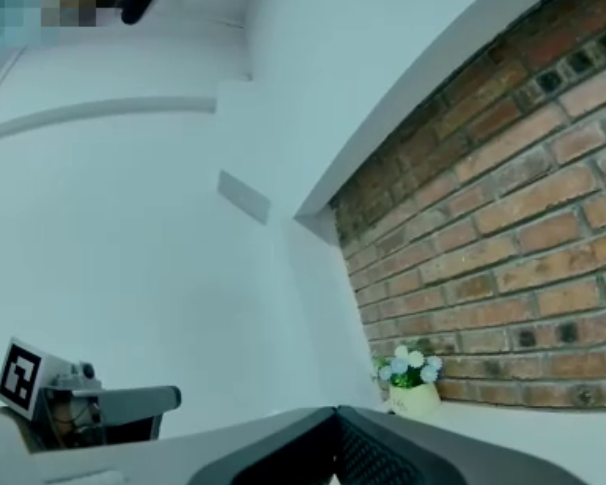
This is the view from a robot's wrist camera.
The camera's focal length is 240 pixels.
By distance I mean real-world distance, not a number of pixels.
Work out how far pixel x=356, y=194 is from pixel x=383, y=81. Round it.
0.37 m
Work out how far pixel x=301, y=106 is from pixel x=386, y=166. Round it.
0.33 m
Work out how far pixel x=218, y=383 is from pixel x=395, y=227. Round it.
0.71 m
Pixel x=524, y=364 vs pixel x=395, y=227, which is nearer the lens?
Pixel x=524, y=364
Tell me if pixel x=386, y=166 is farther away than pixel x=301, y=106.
No
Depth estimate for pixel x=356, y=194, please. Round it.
0.75 m
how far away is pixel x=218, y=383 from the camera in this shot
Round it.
0.66 m
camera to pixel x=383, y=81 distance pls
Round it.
0.42 m
